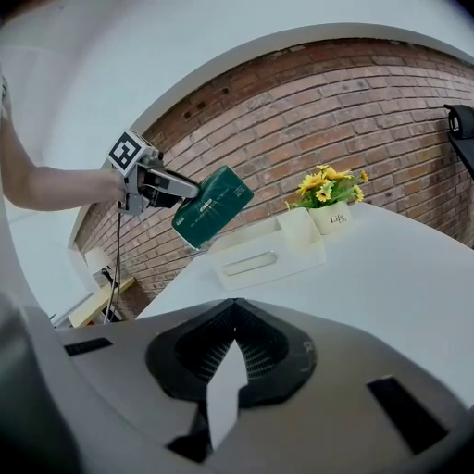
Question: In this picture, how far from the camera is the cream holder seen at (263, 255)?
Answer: About 27.7 cm from the camera.

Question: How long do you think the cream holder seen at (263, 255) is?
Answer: Roughly 24.1 cm at its longest.

